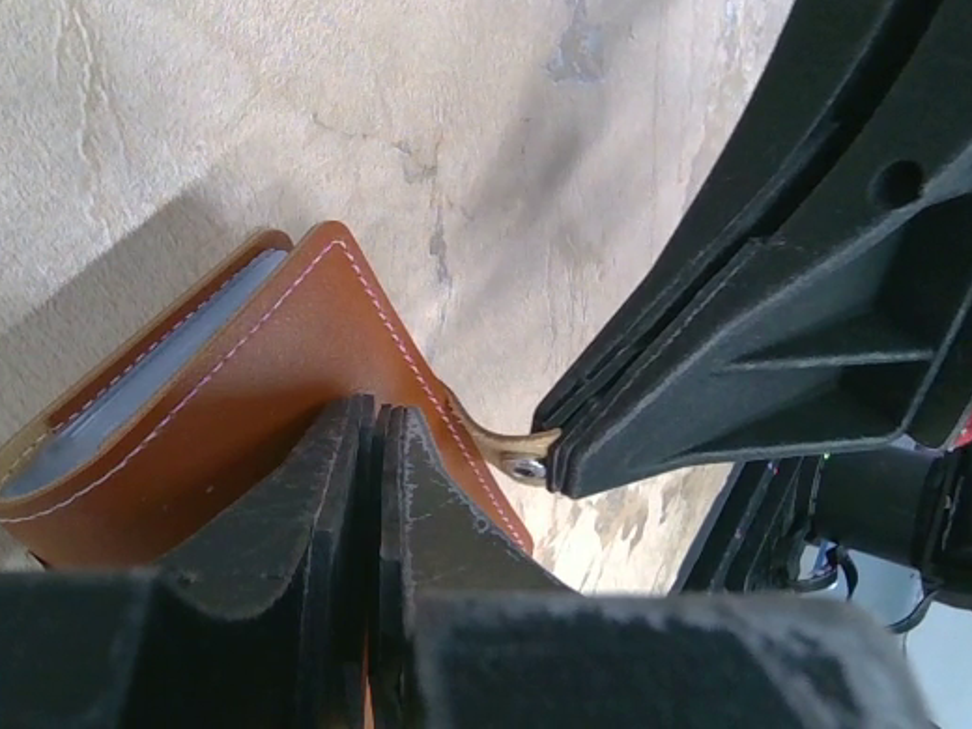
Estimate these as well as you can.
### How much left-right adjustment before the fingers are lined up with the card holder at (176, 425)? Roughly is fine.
My estimate is 3 cm left.

